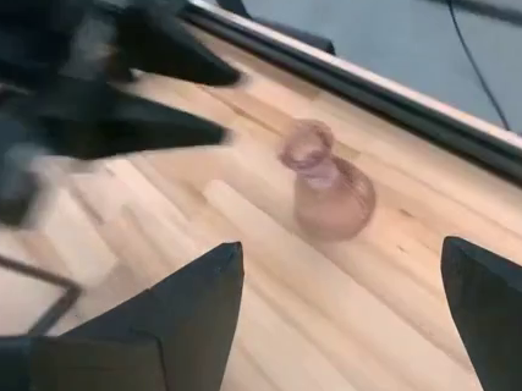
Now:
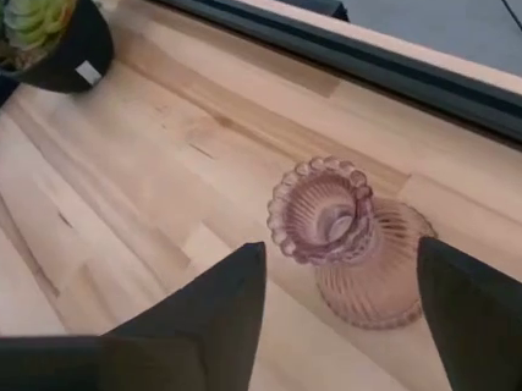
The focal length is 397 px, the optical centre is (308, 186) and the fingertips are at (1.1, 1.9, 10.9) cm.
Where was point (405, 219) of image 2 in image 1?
[354, 176]
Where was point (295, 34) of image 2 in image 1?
[295, 58]
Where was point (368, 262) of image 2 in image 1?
[327, 191]
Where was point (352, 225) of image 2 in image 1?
[319, 160]
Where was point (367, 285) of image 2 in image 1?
[324, 208]
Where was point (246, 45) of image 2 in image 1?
[257, 62]
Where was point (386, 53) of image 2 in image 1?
[356, 77]
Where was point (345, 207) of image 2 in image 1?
[319, 147]
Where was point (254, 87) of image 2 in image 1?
[262, 90]
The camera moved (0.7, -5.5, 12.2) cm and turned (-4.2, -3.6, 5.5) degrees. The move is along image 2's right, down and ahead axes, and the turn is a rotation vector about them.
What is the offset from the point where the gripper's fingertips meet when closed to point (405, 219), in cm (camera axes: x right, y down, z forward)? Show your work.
In image 1: (354, 176)
Lens distortion: small
With the camera's turn undone = (354, 176) rotated by (4.2, 3.6, -5.5) degrees = (377, 141)
Parallax in y = 141 − 219 = -78 px
Pixels from centre = 141 − 186 = -45 px
Depth = (focal length × move down − pixels from centre × move ahead) / parallax = (397 × (-5.5) − (-45) × 12.2) / (-78) = (-2183.5 − (-549)) / (-78) = -1634.5 / (-78) = 21.0 cm
Right of the camera = (x − centre x) × depth / focal length = (405 − 308) × 21.0 / 397 = 5.1 cm
Down from the camera = (y − centre y) × depth / focal length = (219 − 186) × 21.0 / 397 = 1.7 cm
From the fingertips = (right, down, depth) − fingertips = (5.1, 1.7, 21.0) − (1.1, 1.9, 10.9) = (4.0, -0.2, 10.1) cm
Between the fingers? no
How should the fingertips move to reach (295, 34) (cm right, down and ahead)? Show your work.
In image 1: (295, 58)
Lens distortion: small
With the camera's turn undone = (295, 58) rotated by (4.2, 3.6, -5.5) degrees = (306, 26)
Parallax in x = 306 − 295 = 11 px
Pixels from centre = 306 − 308 = -2 px
Depth = (focal length × move right − pixels from centre × move ahead) / parallax = (397 × 0.7 − (-2) × 12.2) / 11 = (277.9 − (-24.4)) / 11 = 302.3 / 11 = 27.5 cm
Right of the camera = (x − centre x) × depth / focal length = (295 − 308) × 27.5 / 397 = -0.9 cm
Down from the camera = (y − centre y) × depth / focal length = (34 − 186) × 27.5 / 397 = -10.5 cm
From the fingertips = (right, down, depth) − fingertips = (-0.9, -10.5, 27.5) − (1.1, 1.9, 10.9) = (-2.0, -12.4, 16.6) cm
Between the fingers? no
